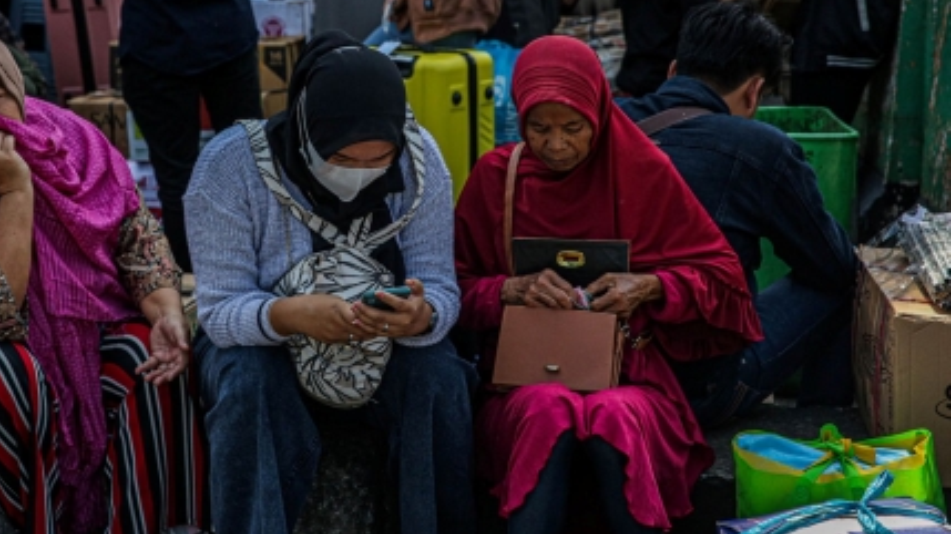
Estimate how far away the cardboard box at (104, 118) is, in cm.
632.0
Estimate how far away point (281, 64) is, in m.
6.48
